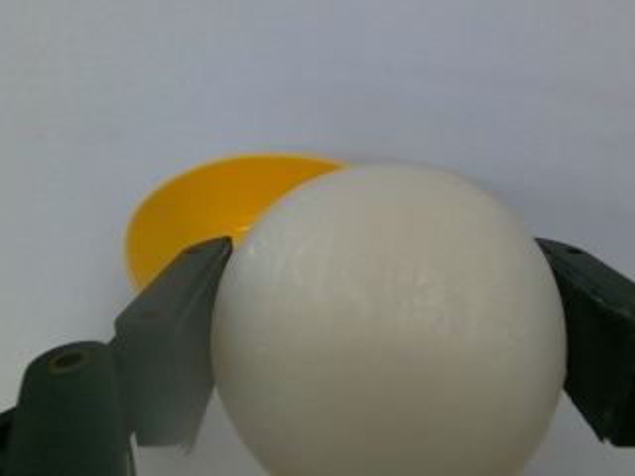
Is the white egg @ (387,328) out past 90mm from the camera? No.
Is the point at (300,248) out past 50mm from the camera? Yes.
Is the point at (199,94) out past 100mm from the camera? Yes.
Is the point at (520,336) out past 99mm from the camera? No.
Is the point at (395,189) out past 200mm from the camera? No.
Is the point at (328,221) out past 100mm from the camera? No.
